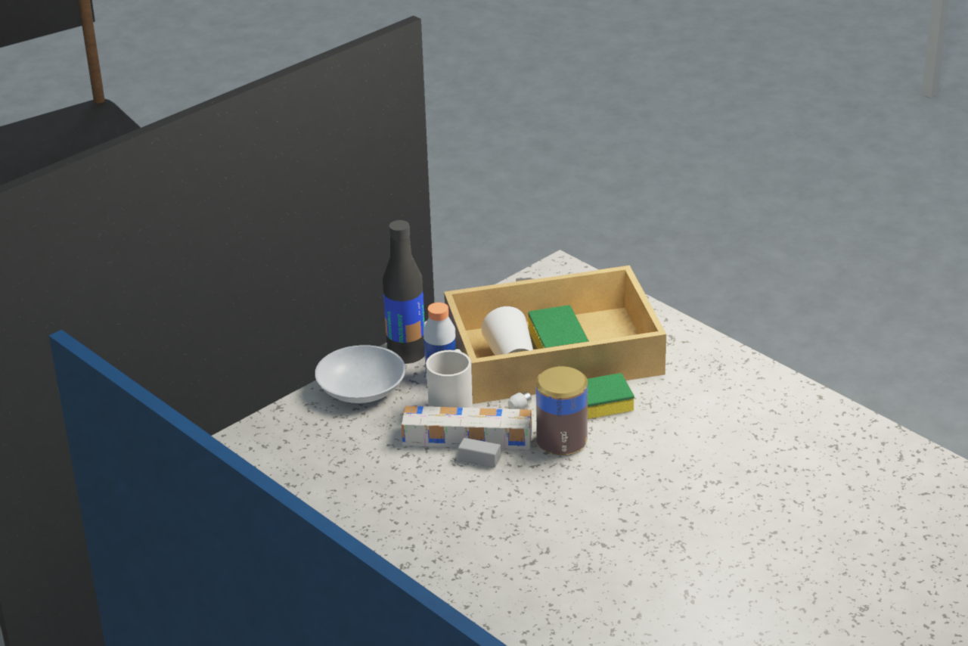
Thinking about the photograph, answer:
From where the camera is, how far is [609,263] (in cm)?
493.7

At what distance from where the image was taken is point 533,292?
3.032 meters

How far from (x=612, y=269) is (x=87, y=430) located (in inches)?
35.24

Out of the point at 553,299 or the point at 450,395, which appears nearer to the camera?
the point at 450,395

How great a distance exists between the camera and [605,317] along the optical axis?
306.5 cm

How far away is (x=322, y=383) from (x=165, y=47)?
3393 millimetres

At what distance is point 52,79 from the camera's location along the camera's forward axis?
5900 mm

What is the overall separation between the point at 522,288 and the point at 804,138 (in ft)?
8.608

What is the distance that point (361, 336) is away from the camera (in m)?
3.505

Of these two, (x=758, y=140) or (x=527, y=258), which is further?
(x=758, y=140)

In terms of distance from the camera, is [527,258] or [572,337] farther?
[527,258]

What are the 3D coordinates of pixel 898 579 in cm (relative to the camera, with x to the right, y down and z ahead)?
(54.6, 33.7, 253.7)

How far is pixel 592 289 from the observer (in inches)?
120.24

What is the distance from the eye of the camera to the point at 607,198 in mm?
5212

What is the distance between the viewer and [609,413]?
112.16 inches

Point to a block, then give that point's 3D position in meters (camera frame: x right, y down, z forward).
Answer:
[479,452], at (-0.006, 0.185, 2.749)

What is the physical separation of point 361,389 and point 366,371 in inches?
1.75

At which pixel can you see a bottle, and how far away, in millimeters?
(403, 297), 2910 millimeters

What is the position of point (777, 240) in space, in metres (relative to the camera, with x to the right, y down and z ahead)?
(0.761, -0.215, 5.011)
